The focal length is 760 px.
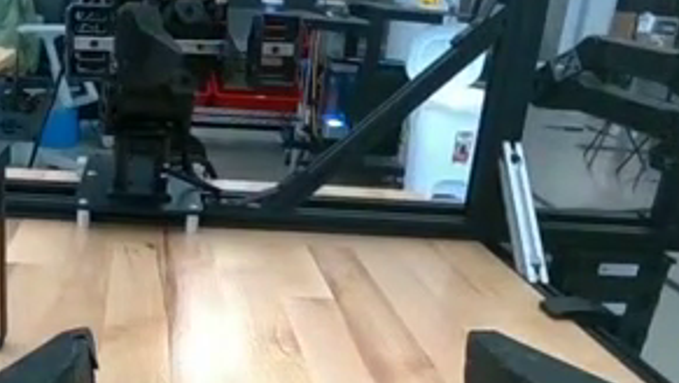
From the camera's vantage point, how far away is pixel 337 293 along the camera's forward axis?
63.1cm

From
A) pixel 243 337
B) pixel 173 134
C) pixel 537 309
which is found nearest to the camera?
pixel 243 337

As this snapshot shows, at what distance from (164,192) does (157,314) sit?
0.226 meters

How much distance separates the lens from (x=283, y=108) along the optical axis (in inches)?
170.14

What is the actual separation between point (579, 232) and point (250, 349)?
1.473 ft

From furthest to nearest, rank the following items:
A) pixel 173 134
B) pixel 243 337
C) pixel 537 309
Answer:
1. pixel 173 134
2. pixel 537 309
3. pixel 243 337

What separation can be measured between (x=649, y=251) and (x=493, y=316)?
308mm

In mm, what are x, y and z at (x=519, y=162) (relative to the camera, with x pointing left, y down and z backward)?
(-174, -28, -792)

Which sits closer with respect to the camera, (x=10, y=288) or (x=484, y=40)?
(x=10, y=288)

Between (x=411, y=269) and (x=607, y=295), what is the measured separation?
0.267 metres

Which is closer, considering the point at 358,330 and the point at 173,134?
the point at 358,330

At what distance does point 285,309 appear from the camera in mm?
585

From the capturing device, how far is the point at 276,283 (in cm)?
63.4

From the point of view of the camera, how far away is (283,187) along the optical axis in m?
0.765

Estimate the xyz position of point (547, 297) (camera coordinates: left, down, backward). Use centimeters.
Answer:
(-17.2, 9.1, -67.2)

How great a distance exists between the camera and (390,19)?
398.7 cm

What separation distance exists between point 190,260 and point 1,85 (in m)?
1.943

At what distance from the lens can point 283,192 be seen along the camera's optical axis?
0.766 m

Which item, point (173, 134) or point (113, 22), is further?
point (173, 134)

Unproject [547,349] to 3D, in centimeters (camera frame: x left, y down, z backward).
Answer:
(-15.1, 11.8, -58.4)

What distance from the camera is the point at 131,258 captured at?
25.14 inches

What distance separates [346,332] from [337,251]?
0.577 ft

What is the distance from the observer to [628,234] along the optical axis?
0.854 m
